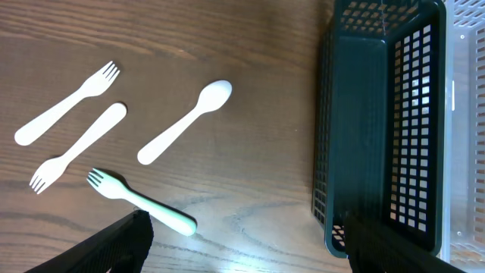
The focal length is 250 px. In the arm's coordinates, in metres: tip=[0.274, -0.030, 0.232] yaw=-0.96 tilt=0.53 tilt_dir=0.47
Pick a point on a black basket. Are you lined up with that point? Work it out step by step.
Black basket: at (380, 132)
Going straight down, the gripper lands at: (228, 173)
Offset right in the picture ≈ 0.215 m
Offset up in the picture ≈ 0.057 m
Picture right, in the arm's axes = (cos(yaw), sin(yaw)) = (cos(-0.96), sin(-0.96)) = (0.574, -0.819)
Picture up, in the arm's axes = (-sin(yaw), cos(yaw)) = (0.819, 0.574)
Move = offset right · picture right + offset up · picture up = 0.215 · (0.574, -0.819) + 0.057 · (0.819, 0.574) = (0.170, -0.143) m
New position = tip + move = (0.274, -0.030) + (0.170, -0.143) = (0.444, -0.173) m
Distance to move = √(0.170² + (-0.143)²) = 0.222 m
Lined up (within 0.02 m)? 0.222 ≥ 0.02, so no
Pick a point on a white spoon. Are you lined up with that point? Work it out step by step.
White spoon: at (216, 92)
Going straight down, the gripper lands at: (228, 173)
Offset right in the picture ≈ -0.018 m
Offset up in the picture ≈ 0.109 m
Picture right, in the arm's axes = (cos(yaw), sin(yaw)) = (cos(-0.96), sin(-0.96)) = (0.574, -0.819)
Picture up, in the arm's axes = (-sin(yaw), cos(yaw)) = (0.819, 0.574)
Move = offset right · picture right + offset up · picture up = -0.018 · (0.574, -0.819) + 0.109 · (0.819, 0.574) = (0.079, 0.077) m
New position = tip + move = (0.274, -0.030) + (0.079, 0.077) = (0.353, 0.047) m
Distance to move = √(0.079² + 0.077²) = 0.110 m
Lined up (within 0.02 m)? 0.110 ≥ 0.02, so no
